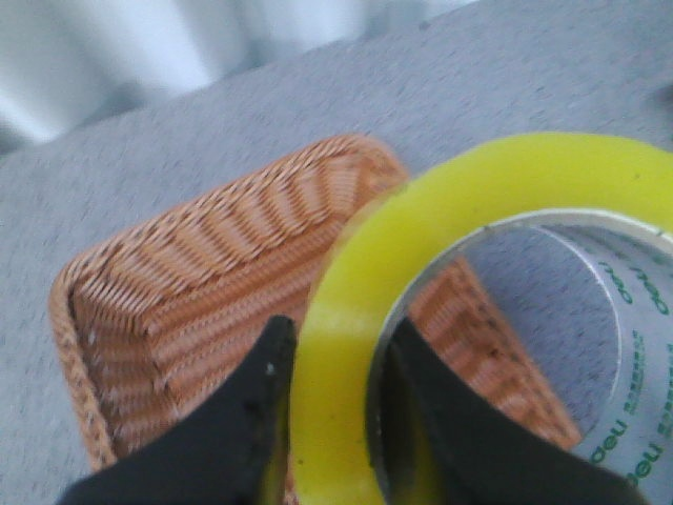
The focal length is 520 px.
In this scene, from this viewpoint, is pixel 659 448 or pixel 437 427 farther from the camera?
pixel 659 448

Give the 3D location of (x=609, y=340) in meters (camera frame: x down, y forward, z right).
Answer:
(0.074, 0.356, 0.185)

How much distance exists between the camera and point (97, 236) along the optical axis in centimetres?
39.6

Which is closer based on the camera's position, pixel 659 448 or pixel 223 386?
pixel 223 386

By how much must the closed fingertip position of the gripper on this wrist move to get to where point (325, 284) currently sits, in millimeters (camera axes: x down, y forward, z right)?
(-23, -18, -2)

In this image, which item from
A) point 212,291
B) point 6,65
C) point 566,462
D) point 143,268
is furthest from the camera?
point 6,65

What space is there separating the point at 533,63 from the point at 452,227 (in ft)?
1.31

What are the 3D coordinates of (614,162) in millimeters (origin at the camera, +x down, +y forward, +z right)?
(-12, 94, 50)

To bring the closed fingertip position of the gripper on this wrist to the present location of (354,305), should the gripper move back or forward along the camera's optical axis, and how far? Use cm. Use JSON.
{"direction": "back", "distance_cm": 1.9}

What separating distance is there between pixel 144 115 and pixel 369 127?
0.19 metres

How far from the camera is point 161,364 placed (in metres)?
0.35

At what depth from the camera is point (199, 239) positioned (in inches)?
13.60

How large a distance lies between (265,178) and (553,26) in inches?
11.79

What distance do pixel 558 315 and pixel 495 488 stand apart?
342 millimetres

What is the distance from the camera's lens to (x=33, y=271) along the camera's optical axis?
15.34 inches

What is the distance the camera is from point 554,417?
0.916 ft

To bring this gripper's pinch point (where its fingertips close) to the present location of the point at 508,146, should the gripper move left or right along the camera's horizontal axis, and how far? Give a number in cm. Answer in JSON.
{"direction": "right", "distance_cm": 3.2}

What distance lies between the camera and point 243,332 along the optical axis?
357 millimetres

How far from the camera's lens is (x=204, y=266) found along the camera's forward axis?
0.36 meters

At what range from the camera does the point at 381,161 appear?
0.34m

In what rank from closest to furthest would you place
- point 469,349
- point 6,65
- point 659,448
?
point 659,448 < point 469,349 < point 6,65

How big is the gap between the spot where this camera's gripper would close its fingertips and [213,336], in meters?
0.26

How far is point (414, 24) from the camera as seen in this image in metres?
0.47

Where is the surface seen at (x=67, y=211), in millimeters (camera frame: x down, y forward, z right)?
(-15, 404, -208)

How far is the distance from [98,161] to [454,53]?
312 millimetres

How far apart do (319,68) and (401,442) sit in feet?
1.33

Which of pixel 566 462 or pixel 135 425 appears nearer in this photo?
pixel 566 462
